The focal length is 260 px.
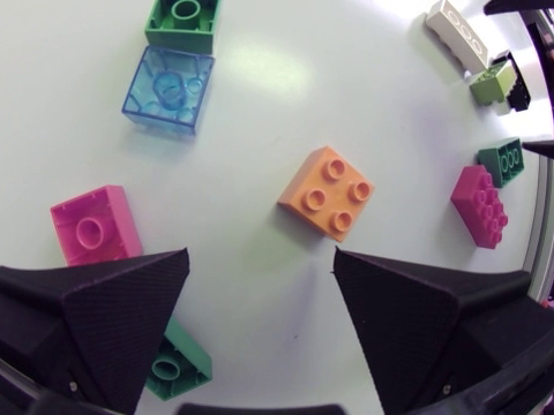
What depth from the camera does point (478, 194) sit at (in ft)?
0.46

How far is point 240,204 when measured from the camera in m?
0.12

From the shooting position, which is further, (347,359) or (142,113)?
(347,359)

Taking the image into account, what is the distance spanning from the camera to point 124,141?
10.5cm

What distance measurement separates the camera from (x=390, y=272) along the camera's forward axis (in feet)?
0.25

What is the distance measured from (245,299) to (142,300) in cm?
6.1

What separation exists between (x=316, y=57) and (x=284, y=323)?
0.474ft

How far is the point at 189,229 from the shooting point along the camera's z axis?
116 mm

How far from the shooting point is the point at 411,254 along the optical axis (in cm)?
14.9

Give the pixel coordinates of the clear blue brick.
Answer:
(170, 89)

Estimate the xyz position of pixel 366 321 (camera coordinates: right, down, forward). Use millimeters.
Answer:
(34, 43, 88)

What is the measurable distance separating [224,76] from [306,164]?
59 mm

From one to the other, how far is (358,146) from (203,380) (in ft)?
0.46

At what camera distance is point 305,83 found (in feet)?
0.41

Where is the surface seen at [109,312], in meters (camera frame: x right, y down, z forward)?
(-0.043, 0.029, 0.054)

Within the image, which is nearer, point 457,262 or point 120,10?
point 120,10

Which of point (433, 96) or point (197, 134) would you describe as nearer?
point (197, 134)

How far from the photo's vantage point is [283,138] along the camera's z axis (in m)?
0.12
